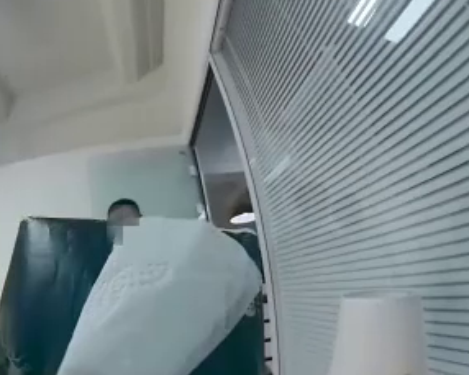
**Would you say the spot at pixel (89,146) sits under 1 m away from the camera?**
No.

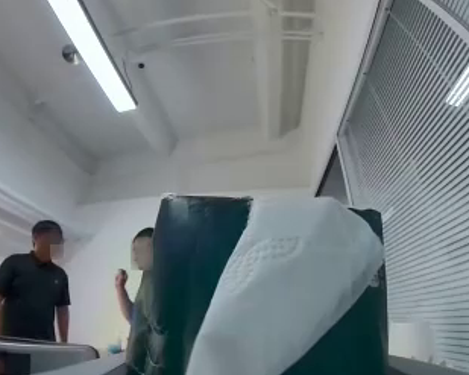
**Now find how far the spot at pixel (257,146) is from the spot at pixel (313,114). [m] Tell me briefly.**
Just about 0.91 m.

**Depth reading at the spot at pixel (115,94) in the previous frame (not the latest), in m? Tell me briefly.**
2.39 m or so.

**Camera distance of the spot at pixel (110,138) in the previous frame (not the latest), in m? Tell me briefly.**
Somewhere near 2.17 m.

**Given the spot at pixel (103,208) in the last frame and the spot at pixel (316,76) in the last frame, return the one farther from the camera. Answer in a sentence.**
The spot at pixel (103,208) in the last frame is farther.

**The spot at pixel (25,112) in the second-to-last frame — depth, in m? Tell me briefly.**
Roughly 2.00 m.

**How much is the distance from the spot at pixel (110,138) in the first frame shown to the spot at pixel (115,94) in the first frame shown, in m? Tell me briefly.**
Roughly 0.55 m.

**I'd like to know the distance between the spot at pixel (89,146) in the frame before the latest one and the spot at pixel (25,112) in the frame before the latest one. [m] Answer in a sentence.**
My estimate is 0.89 m.

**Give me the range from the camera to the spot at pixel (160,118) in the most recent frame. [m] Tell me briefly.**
Estimated at 2.76 m.

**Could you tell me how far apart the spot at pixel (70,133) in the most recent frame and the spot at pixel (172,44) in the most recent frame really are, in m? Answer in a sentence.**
The distance is about 1.86 m.

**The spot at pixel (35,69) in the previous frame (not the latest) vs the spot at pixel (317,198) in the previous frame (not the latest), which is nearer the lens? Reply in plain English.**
Closer: the spot at pixel (317,198) in the previous frame (not the latest)

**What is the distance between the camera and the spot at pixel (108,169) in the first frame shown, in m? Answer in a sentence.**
It's roughly 1.88 m from the lens.

